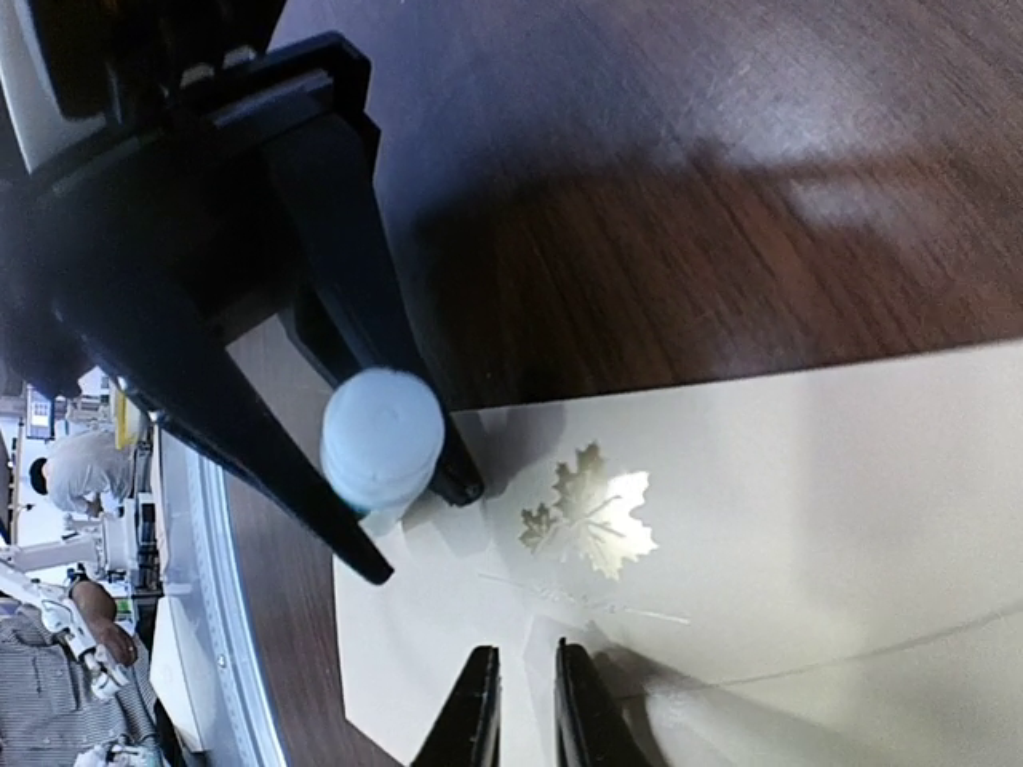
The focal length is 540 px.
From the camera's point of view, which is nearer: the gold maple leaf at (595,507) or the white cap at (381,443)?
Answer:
white cap
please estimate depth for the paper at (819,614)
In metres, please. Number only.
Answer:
0.063
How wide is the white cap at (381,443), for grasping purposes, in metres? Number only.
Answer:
0.017
